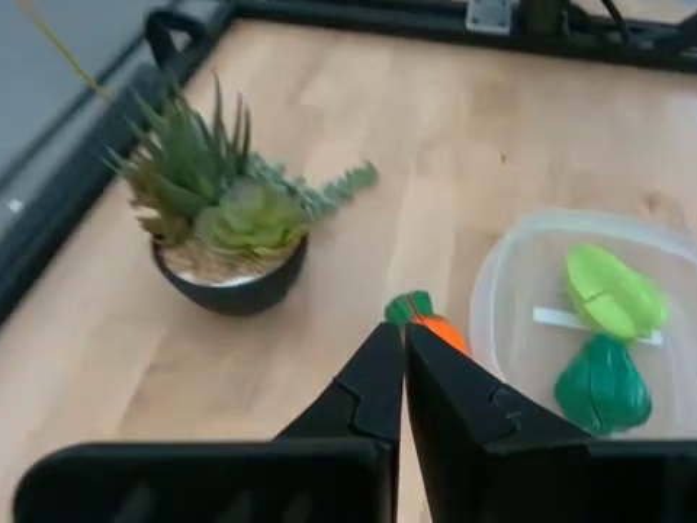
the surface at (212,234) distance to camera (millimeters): 287
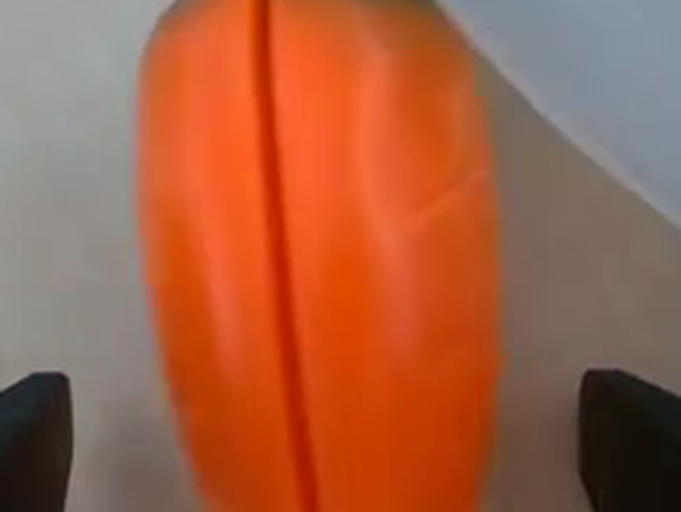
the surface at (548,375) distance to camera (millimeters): 114
